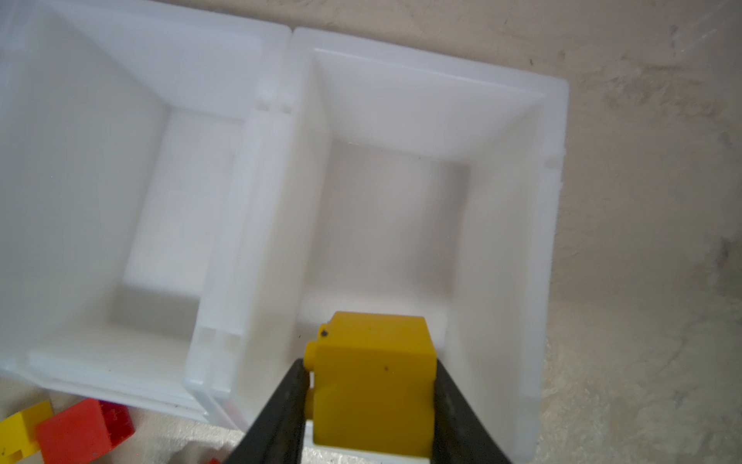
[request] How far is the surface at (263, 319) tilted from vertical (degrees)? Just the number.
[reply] 0
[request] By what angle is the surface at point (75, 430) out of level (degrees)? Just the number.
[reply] 1
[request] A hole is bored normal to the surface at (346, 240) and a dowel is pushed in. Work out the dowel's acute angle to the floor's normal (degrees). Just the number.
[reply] 1
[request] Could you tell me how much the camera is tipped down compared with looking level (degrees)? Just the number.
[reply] 83
